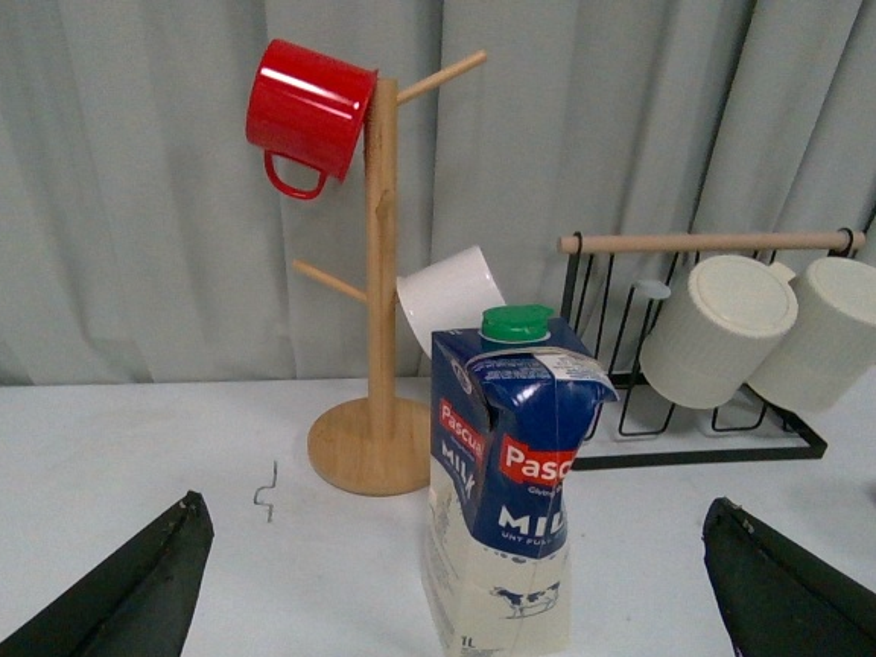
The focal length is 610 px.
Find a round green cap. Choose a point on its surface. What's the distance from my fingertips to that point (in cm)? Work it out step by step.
Where the fingertips would meet: at (442, 502), depth ~ 10.2 cm
Round green cap: at (516, 323), depth ~ 27.1 cm
Ahead = object depth - fingertip depth = 27.1 - 10.2 = 16.9 cm
Right of the fingertips ~ 4.8 cm
Down from the fingertips ~ -4.4 cm
Total distance = sqrt(ahead**2 + right**2 + down**2) = sqrt(16.9**2 + 4.8**2 + (-4.4)**2) = 18.1 cm
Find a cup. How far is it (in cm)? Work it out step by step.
Location: (309, 98)
Edge pixels: (248, 105), (357, 141)
Apparent size = sqrt((357 - 248)**2 + (141 - 105)**2) = 115 px
Real size ~ 6.7 cm
Depth = focal length * real size / apparent size = 610 * 6.7 / 115 = 35.5 cm
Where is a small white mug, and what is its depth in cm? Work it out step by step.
Location: (447, 295)
Edge pixels: (407, 320), (493, 281)
Apparent size = sqrt((493 - 407)**2 + (320 - 281)**2) = 94 px
Real size ~ 6.5 cm
Depth = focal length * real size / apparent size = 610 * 6.5 / 94 = 42.2 cm
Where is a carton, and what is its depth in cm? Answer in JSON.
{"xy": [516, 406], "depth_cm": 23.8}
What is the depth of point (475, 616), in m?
0.313
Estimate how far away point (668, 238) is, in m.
0.460
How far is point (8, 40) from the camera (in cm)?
42.8
